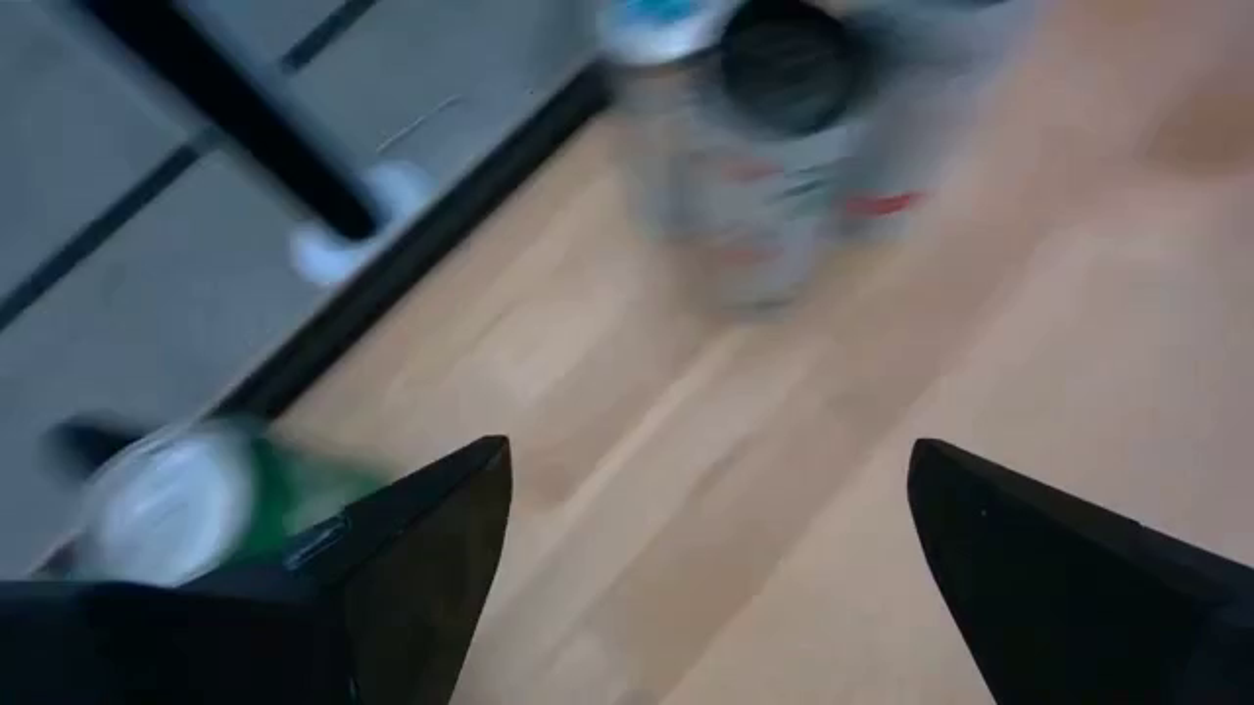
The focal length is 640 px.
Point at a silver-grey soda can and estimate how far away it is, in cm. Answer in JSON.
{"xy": [780, 124], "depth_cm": 18.7}
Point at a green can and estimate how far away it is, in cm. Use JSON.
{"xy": [202, 498], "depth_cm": 20.7}
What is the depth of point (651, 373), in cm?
33.3
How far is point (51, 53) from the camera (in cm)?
173.8
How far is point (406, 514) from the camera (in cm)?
7.6
